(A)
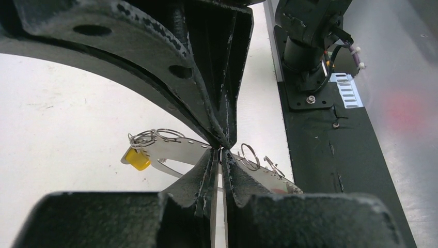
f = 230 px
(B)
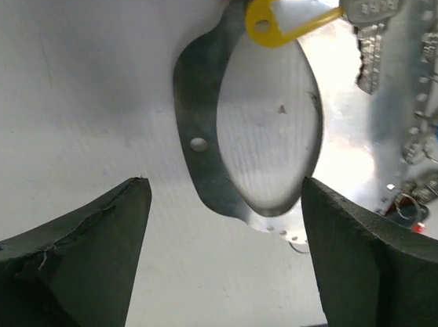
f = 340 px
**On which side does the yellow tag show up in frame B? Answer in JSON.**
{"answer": "right"}

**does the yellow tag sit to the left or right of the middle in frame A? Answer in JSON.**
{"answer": "left"}

